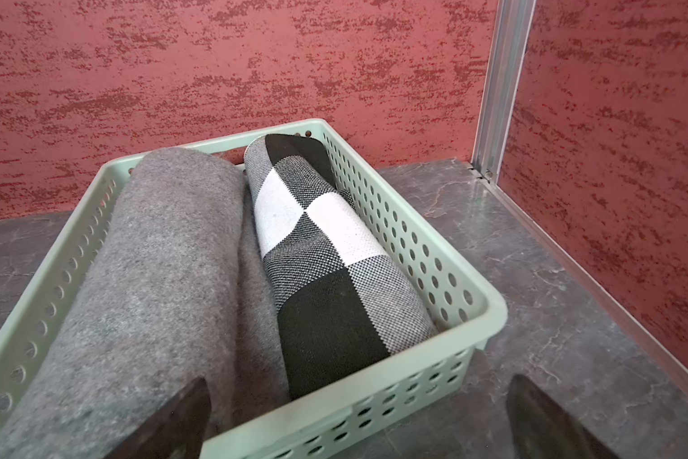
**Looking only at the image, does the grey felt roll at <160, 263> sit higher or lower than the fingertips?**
higher

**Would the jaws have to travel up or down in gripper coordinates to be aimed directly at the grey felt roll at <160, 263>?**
down

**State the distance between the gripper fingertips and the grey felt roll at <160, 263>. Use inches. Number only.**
6.7

